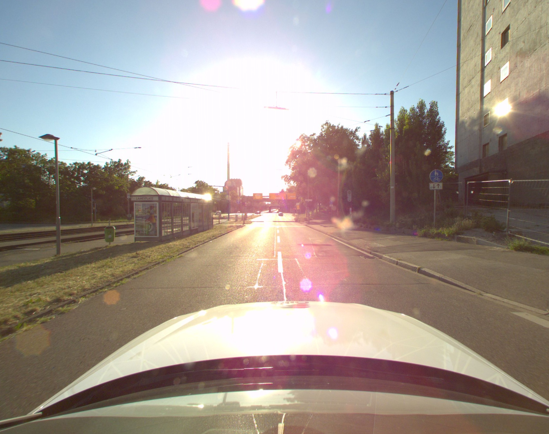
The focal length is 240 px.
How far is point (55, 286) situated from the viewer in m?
5.19

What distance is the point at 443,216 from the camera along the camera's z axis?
40.2 feet

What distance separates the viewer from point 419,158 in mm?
15257

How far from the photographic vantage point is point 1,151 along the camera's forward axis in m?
45.0

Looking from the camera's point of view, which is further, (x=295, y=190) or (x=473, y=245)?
(x=295, y=190)

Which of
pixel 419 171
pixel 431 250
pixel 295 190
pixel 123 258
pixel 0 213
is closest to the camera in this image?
pixel 431 250

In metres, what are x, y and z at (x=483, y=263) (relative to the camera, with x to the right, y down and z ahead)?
(5.24, 1.15, 5.69)

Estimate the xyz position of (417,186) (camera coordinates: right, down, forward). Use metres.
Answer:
(11.14, -2.32, 17.76)

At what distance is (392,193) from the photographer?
53.5 feet

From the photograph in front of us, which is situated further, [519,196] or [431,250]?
[519,196]

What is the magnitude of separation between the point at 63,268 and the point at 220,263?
428 cm

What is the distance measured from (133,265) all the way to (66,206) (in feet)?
167

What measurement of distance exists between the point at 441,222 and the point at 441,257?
579 centimetres

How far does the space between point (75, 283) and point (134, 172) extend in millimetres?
66815

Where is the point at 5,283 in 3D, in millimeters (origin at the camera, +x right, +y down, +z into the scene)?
(-5915, 1453, 5597)

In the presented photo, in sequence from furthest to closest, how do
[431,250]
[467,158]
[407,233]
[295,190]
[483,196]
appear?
1. [295,190]
2. [467,158]
3. [483,196]
4. [407,233]
5. [431,250]

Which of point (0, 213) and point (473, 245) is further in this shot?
point (0, 213)

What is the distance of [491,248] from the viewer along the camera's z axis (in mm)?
7137

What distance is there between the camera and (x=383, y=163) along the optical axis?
65.8ft

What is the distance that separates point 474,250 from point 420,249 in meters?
1.49

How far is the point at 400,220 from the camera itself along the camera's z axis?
16.6 meters

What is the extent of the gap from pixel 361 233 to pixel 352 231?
69.8 inches

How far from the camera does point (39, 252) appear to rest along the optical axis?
10.5 metres
